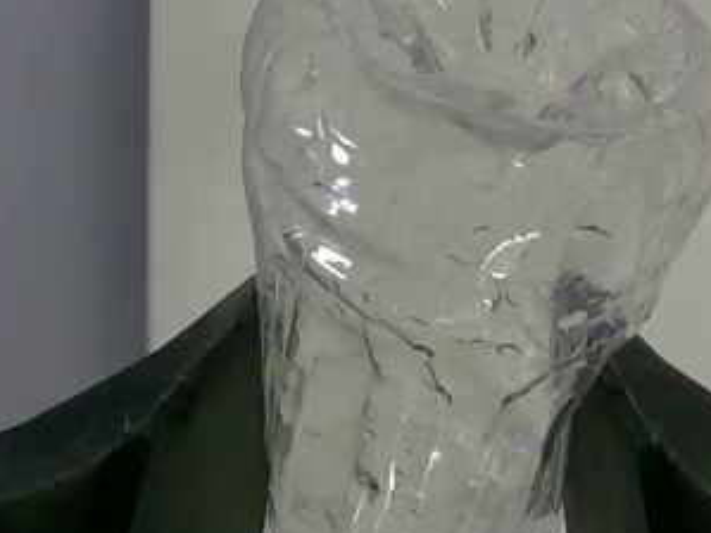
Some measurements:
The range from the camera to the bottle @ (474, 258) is 116 millimeters.
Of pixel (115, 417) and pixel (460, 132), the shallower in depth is pixel (115, 417).
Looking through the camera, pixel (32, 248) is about 797 millimeters away.
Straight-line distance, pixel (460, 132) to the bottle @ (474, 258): 16 millimeters.
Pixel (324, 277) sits 119 millimeters from the camera.
